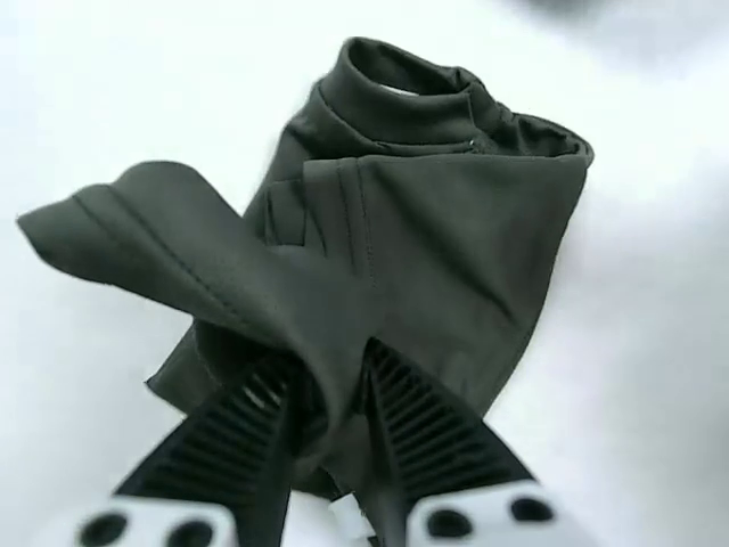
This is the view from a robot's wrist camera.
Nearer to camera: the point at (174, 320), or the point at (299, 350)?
point at (299, 350)
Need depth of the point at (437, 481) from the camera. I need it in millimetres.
84
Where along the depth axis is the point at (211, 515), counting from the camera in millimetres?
72
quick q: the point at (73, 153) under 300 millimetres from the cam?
Yes
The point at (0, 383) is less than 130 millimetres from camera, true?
No
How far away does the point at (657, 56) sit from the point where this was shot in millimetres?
197
